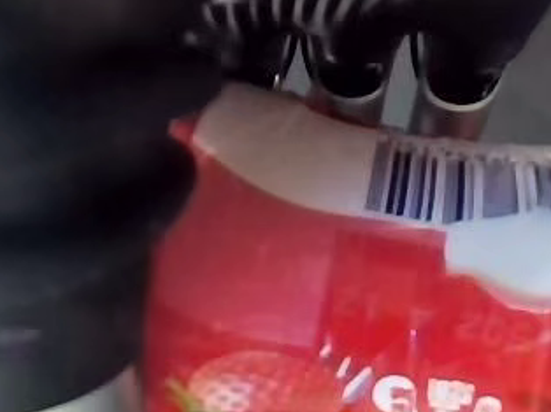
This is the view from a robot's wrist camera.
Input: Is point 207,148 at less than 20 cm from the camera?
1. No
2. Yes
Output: 2. Yes
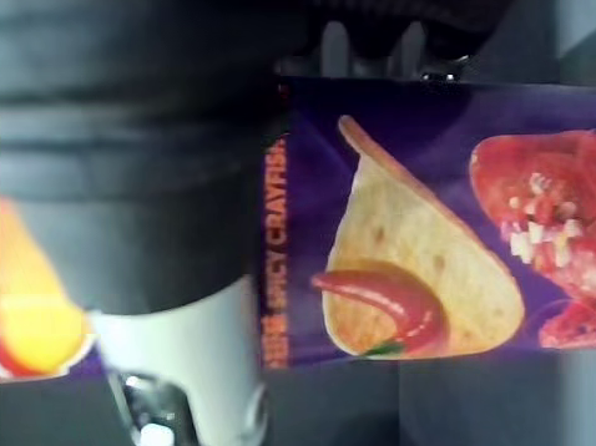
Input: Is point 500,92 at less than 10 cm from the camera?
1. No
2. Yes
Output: 2. Yes
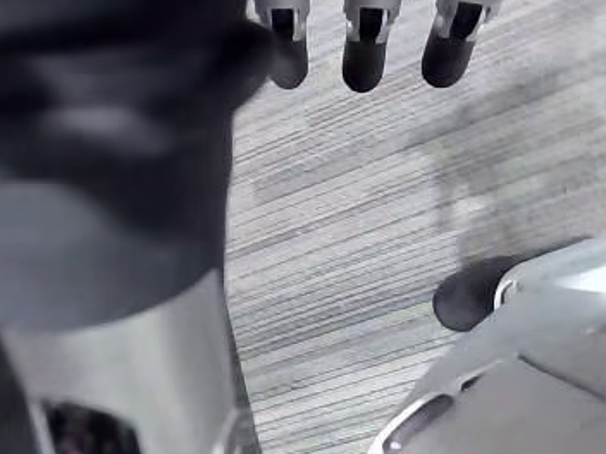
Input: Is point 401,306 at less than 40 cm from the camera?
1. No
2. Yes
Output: 1. No
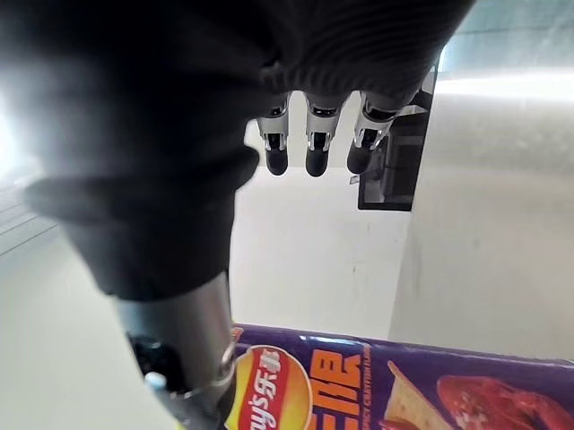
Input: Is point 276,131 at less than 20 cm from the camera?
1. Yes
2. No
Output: 1. Yes
